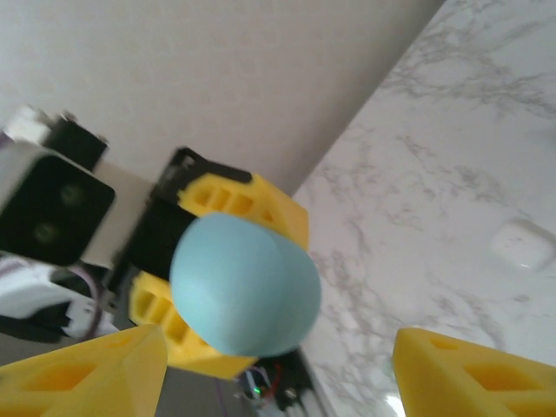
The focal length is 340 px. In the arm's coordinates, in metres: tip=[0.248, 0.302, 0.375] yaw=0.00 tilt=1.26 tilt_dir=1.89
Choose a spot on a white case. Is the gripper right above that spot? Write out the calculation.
White case: at (521, 243)
Going straight down, the gripper lands at: (279, 341)
Offset right in the picture ~ 0.037 m
Offset up in the picture ~ 0.180 m
Picture right, in the arm's axes = (cos(yaw), sin(yaw)) = (cos(0.00), sin(0.00)) = (1.000, 0.000)
Picture up, in the arm's axes = (-sin(yaw), cos(yaw)) = (0.000, 1.000)
Move = offset right * picture right + offset up * picture up = 0.037 * (1.000, 0.000) + 0.180 * (0.000, 1.000) = (0.037, 0.180) m
New position = tip + move = (0.248, 0.302) + (0.037, 0.180) = (0.285, 0.482) m
Length of the move = sqrt(0.037**2 + 0.180**2) = 0.184 m
Lined up (within 0.02 m)? 0.184 >= 0.02, so no
